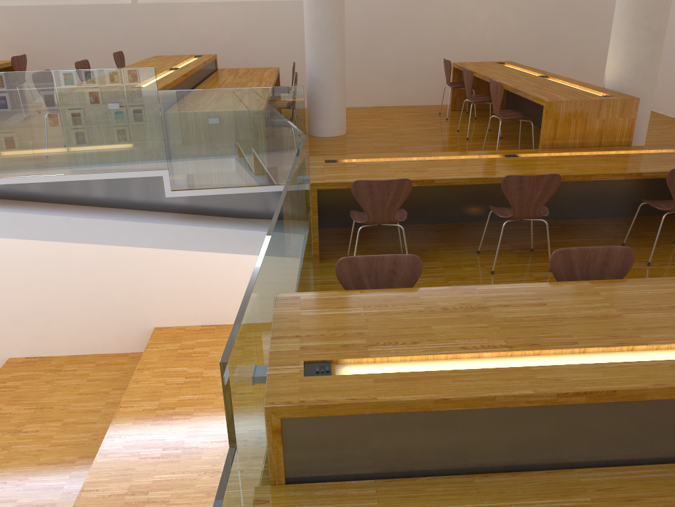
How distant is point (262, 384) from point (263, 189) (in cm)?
262

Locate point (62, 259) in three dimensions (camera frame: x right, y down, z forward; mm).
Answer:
(-4156, 85, 8828)

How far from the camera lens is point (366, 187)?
3714 millimetres

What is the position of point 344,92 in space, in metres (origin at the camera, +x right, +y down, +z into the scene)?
(0.08, -1.75, 6.35)

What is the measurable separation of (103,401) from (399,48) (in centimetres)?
644

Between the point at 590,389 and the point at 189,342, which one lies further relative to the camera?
the point at 189,342

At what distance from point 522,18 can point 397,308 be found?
6812mm

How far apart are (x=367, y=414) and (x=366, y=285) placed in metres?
0.88

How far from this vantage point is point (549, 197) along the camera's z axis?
383 centimetres

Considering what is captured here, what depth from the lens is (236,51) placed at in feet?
25.6

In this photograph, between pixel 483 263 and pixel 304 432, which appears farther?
pixel 483 263

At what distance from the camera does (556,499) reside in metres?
1.83

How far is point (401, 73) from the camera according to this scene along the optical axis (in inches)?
316

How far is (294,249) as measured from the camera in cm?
364

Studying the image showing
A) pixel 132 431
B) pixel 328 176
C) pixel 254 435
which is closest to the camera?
pixel 254 435

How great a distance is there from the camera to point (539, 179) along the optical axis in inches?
148

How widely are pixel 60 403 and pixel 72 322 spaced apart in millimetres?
1400

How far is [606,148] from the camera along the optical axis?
472 centimetres

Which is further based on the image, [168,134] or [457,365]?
[168,134]

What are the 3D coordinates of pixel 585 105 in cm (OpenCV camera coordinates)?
(198, -117, 466)

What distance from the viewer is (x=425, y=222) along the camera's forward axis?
492cm

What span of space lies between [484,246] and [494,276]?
0.54 meters

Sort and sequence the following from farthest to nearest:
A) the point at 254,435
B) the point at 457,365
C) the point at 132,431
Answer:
1. the point at 132,431
2. the point at 254,435
3. the point at 457,365
